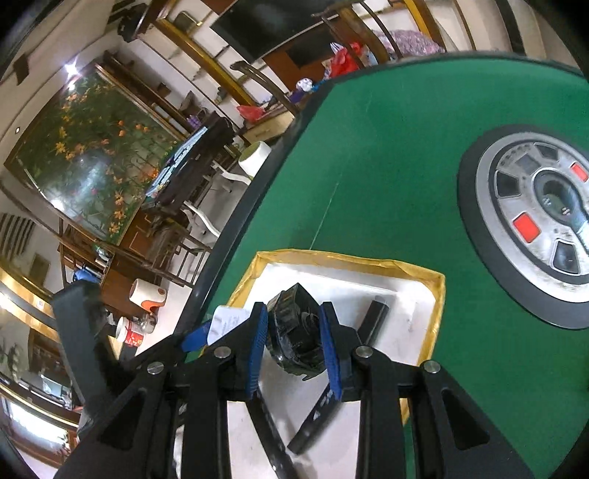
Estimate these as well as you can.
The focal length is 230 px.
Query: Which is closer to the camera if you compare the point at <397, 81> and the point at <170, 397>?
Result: The point at <170, 397>.
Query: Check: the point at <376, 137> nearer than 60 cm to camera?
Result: Yes.
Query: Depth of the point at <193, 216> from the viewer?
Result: 222.8 cm.
